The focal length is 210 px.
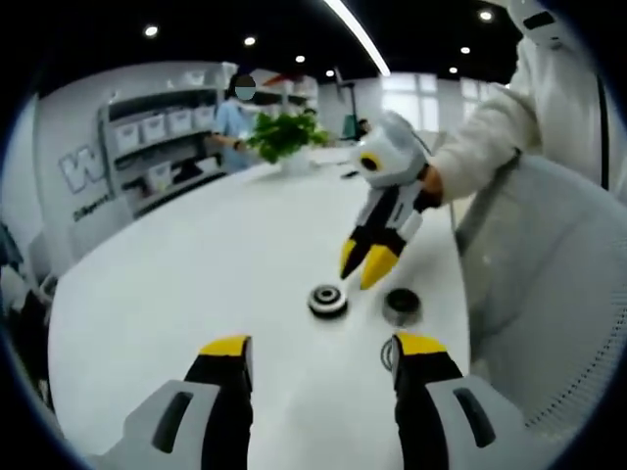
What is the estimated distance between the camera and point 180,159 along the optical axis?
2103 mm

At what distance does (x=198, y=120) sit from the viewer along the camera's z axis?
1.763m

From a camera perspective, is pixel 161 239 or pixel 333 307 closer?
pixel 333 307

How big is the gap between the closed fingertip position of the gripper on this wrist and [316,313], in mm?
101

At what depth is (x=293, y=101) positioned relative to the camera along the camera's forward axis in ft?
11.289

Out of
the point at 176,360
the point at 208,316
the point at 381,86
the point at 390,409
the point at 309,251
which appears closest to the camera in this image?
the point at 390,409

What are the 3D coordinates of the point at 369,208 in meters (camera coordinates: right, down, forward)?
(0.068, -0.042, 0.262)

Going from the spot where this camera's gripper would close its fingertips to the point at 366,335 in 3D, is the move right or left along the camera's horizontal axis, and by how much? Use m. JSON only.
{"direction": "right", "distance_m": 0.046}

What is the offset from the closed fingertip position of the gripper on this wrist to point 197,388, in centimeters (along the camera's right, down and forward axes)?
(-4.6, -0.6, -6.5)

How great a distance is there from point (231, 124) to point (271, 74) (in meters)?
2.737

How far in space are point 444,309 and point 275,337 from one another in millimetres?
192

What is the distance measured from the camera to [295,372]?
163 mm

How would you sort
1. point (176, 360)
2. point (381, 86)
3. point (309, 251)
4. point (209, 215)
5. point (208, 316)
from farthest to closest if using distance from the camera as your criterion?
1. point (381, 86)
2. point (209, 215)
3. point (309, 251)
4. point (208, 316)
5. point (176, 360)

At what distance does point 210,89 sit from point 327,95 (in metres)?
3.346

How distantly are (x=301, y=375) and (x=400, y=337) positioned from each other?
4.28 inches

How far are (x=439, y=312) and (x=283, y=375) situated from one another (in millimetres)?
178

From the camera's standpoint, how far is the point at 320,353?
0.586 feet

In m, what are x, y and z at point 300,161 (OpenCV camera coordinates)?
(-0.077, -0.351, 0.872)

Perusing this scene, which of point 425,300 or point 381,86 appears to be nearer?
point 425,300

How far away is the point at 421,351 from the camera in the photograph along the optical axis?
0.264 feet

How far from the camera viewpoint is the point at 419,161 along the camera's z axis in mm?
207

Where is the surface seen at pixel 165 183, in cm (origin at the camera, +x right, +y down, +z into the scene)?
(-173.4, -64.7, 183.8)

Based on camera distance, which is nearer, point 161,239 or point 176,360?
point 176,360

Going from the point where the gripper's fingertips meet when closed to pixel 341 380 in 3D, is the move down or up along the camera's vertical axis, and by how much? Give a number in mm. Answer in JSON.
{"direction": "down", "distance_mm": 64}

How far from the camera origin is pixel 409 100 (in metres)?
3.696

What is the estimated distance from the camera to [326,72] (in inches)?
151.97

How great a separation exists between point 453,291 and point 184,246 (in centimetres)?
52.4
